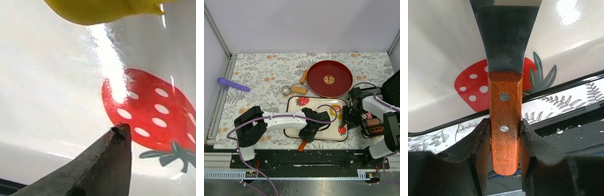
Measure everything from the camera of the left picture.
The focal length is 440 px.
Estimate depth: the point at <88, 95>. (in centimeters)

Approximately 16.6 centimeters

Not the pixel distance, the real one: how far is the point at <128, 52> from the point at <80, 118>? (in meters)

Approximately 0.055 meters

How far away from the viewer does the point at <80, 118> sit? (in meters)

Approximately 0.183 meters

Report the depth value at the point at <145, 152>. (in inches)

Approximately 7.4 inches

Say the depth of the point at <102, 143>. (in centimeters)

Approximately 12.5 centimeters

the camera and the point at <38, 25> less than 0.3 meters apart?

Yes

